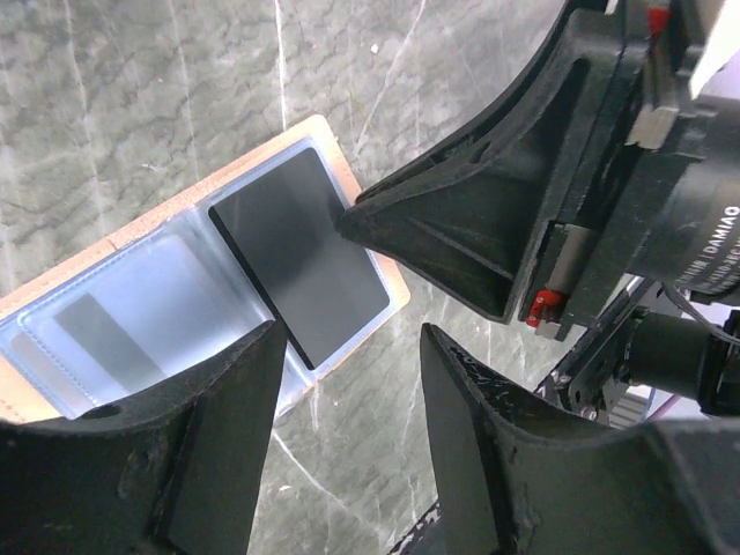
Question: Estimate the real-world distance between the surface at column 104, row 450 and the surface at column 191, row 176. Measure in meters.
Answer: 0.139 m

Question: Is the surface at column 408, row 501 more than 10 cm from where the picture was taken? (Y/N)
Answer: Y

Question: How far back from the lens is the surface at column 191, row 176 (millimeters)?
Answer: 173 mm

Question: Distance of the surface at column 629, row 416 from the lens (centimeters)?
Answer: 42.5 cm

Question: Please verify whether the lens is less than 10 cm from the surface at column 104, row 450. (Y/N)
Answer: Y

